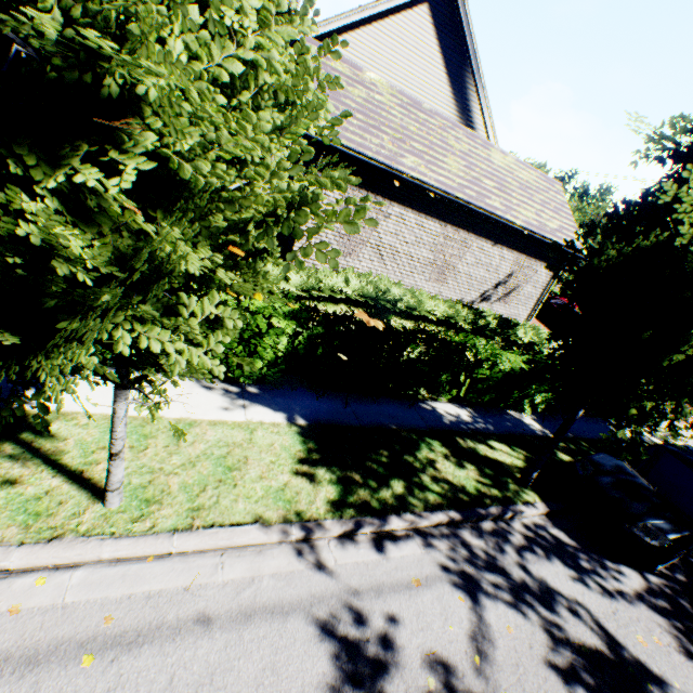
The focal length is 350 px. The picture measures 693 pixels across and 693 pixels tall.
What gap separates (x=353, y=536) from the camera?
4.71 metres

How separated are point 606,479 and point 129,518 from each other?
25.5 feet

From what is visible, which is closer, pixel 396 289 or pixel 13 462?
pixel 13 462

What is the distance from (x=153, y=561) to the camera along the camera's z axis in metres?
3.62

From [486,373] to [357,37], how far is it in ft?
47.0

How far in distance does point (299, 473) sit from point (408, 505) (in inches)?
70.2

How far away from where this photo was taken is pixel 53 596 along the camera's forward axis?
311 cm

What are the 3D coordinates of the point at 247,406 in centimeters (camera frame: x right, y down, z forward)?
(-177, 107, 618)

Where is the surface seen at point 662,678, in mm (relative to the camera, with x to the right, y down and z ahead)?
(4014, 4220, 4406)

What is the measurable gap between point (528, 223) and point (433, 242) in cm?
363

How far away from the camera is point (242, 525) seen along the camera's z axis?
4.17 metres

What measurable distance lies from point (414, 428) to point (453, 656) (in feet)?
13.2

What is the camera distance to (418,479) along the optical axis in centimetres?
603

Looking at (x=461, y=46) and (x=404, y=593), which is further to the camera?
(x=461, y=46)

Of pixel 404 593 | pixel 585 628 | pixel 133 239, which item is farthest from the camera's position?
pixel 585 628

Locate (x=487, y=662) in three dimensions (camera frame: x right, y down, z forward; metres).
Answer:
(1.58, 3.52, 3.87)

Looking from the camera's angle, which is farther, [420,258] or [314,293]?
[420,258]

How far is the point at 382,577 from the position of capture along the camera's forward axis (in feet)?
14.2

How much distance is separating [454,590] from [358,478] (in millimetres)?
1917

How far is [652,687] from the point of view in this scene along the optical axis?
426 cm

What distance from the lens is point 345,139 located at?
28.3ft

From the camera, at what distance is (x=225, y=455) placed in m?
5.03

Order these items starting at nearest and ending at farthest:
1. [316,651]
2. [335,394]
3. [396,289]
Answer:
[316,651] < [335,394] < [396,289]
